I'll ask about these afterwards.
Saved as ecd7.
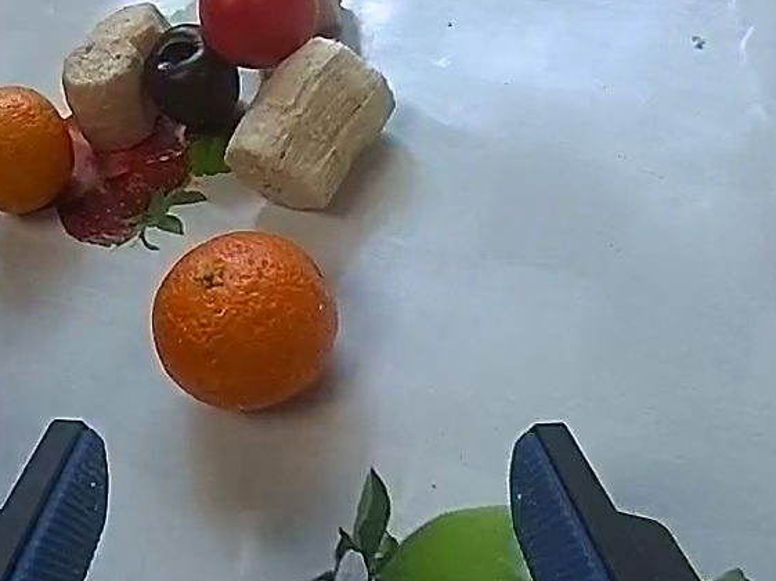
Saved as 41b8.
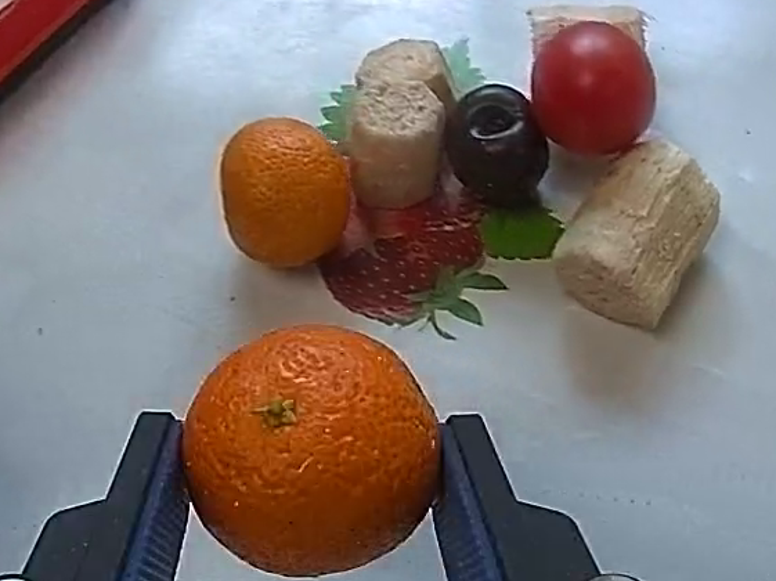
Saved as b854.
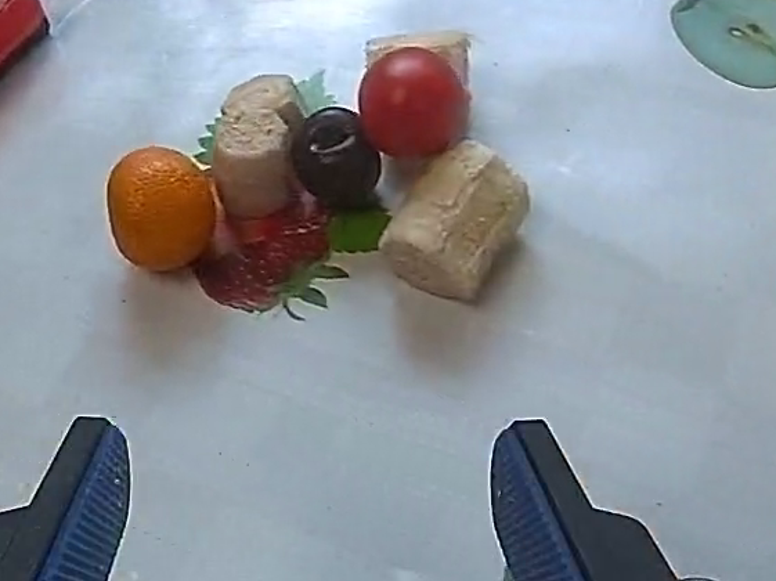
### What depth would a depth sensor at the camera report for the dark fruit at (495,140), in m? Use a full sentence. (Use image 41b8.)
The dark fruit at (495,140) sits 0.19 metres from the camera.

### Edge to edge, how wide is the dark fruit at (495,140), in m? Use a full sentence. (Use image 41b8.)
The real width of the dark fruit at (495,140) is roughly 0.02 metres.

